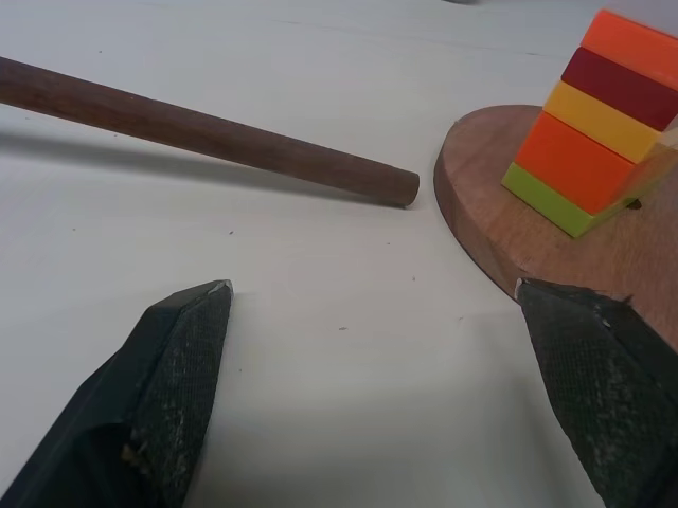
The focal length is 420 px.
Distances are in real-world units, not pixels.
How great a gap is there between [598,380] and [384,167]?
0.087m

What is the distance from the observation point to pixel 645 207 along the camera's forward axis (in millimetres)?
150

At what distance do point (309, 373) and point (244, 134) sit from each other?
0.228ft

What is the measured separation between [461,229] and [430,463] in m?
0.073

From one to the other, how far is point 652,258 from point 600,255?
19 mm

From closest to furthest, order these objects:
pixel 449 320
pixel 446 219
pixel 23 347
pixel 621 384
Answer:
pixel 621 384, pixel 23 347, pixel 449 320, pixel 446 219

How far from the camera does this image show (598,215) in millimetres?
126

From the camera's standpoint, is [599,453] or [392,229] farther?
[392,229]

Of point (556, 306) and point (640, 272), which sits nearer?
point (556, 306)

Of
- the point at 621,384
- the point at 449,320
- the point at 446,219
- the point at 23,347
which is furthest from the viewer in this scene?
the point at 446,219

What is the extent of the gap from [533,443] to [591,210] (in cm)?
7.2

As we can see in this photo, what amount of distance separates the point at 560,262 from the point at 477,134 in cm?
6.6

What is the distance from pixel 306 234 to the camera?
4.97 inches

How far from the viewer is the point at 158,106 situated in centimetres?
11.3

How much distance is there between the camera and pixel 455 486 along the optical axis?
3.37 inches

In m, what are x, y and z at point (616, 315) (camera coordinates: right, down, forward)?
(0.047, 0.010, 0.071)

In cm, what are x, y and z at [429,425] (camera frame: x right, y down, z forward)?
(2.0, 3.7, 9.3)

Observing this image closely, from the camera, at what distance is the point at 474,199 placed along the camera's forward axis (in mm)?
136

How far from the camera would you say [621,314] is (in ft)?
0.233

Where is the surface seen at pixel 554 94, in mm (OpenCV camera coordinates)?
(62, -48, 119)

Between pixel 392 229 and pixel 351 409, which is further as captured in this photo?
pixel 392 229

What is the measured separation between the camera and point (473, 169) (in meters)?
0.146

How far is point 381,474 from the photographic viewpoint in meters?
0.085
